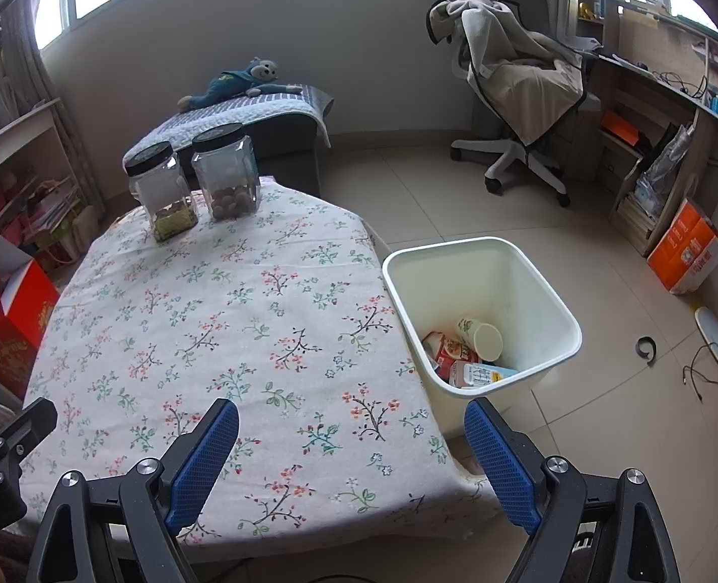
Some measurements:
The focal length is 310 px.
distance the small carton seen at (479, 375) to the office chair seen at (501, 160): 1005 millimetres
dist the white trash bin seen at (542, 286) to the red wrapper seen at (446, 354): 193 millimetres
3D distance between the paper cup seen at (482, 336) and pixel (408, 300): 142 millimetres
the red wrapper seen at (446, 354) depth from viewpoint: 491 millimetres
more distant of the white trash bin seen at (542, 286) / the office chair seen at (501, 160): The office chair
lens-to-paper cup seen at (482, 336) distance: 485 millimetres
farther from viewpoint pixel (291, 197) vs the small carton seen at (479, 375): Pixel (291, 197)
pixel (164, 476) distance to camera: 59 millimetres
